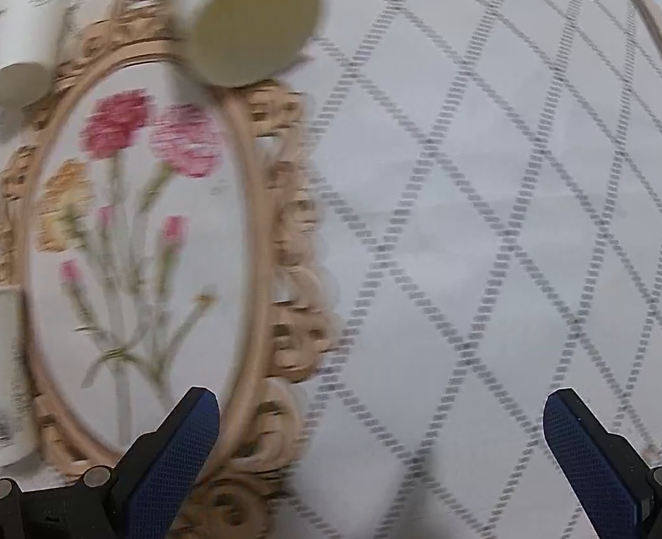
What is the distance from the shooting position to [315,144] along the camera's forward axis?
19.6 cm

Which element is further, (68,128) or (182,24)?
(68,128)

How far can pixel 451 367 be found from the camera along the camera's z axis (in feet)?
0.60

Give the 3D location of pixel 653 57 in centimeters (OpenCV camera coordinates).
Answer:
(26.2, -18.4, 21.4)

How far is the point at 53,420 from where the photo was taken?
0.18 meters

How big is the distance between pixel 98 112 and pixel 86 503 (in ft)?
0.71

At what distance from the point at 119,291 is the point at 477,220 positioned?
189 mm

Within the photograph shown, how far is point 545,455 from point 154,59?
32.5cm

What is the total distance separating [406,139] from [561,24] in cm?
16.9

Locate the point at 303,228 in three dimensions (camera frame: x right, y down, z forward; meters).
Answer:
(-0.013, -0.019, 0.191)

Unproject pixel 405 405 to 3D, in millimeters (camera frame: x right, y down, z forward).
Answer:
(35, 66, 182)

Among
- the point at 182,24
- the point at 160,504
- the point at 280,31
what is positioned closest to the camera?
the point at 160,504

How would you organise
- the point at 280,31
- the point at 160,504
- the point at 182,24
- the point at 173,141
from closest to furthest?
the point at 160,504 < the point at 182,24 < the point at 280,31 < the point at 173,141

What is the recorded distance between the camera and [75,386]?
18.0 cm

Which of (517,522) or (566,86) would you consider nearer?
(517,522)

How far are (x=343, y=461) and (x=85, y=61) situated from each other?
0.29 m

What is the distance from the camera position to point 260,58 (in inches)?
7.22

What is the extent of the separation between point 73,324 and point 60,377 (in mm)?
32

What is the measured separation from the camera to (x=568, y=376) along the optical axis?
0.18 meters

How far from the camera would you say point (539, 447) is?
0.18 m

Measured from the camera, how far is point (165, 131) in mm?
196

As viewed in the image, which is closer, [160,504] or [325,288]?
[160,504]

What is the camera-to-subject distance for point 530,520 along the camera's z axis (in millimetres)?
173
